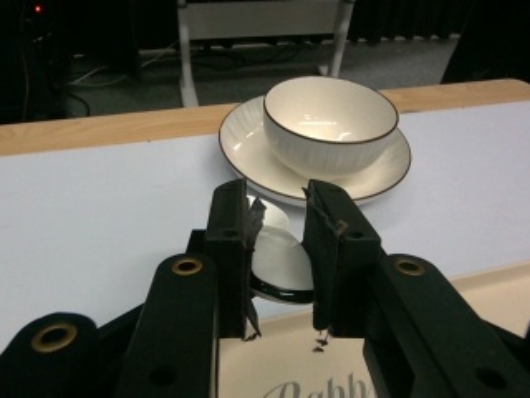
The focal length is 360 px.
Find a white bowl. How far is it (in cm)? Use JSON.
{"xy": [330, 118], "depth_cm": 35.7}
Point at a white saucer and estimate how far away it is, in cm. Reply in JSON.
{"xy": [378, 179], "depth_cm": 32.2}
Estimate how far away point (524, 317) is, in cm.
24.6
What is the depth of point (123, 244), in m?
0.284
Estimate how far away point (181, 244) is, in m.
0.285
